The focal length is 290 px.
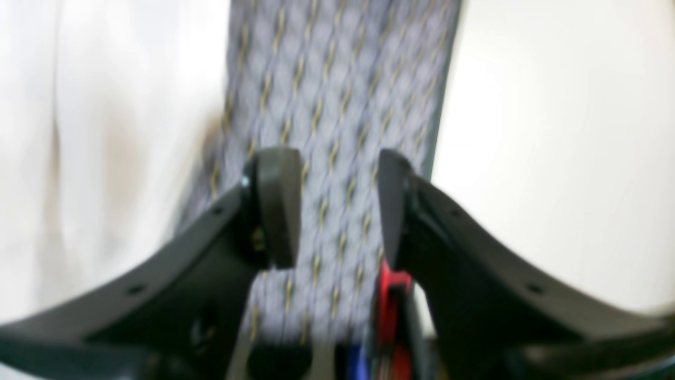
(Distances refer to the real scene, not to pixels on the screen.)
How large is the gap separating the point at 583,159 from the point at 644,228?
0.236m

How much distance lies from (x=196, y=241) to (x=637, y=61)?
632 millimetres

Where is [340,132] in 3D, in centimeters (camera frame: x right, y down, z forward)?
(0.1, -4.3, 21.7)

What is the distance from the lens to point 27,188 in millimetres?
146

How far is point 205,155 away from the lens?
181 millimetres

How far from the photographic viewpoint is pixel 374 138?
9.02 inches

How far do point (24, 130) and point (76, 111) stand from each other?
0.94 inches

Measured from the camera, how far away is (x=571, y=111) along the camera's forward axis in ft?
1.147

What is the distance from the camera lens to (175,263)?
63mm

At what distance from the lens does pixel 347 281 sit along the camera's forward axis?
0.748 feet

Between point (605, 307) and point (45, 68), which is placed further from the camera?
point (45, 68)

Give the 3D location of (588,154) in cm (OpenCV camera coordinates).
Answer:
(32.8, -4.7, 37.6)

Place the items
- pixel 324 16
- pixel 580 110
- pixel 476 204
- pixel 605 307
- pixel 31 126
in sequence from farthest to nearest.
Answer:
1. pixel 580 110
2. pixel 476 204
3. pixel 324 16
4. pixel 31 126
5. pixel 605 307

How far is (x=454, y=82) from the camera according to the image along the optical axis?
26.0 cm

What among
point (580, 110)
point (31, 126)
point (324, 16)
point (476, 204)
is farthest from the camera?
point (580, 110)

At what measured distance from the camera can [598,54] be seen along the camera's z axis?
369mm

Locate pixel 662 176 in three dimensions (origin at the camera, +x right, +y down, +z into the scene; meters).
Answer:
(0.565, -0.025, 0.494)

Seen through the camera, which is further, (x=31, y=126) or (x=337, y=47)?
(x=337, y=47)

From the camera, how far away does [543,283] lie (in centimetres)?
5.6

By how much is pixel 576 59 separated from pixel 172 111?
0.438 m

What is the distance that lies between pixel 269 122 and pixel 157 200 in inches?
3.30

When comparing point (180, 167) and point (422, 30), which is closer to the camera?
point (180, 167)

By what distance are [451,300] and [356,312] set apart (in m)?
0.177
